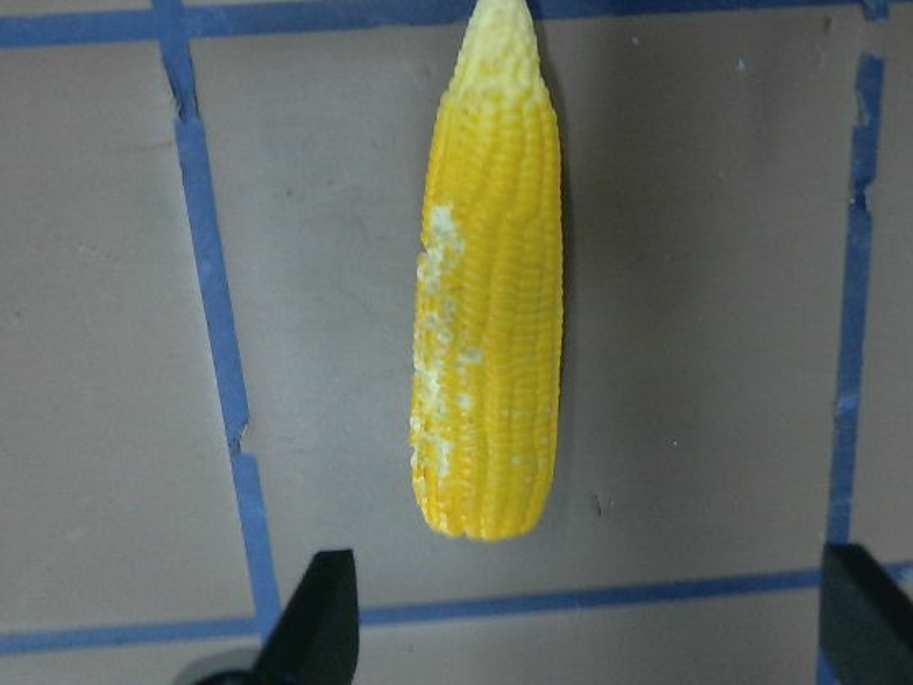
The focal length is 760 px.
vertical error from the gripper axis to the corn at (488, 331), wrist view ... Up by 0.036 m.
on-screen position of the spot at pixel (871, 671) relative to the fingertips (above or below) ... Below.
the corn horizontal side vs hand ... Left.
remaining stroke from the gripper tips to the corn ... 0.087 m.
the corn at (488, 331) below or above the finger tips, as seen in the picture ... Above.
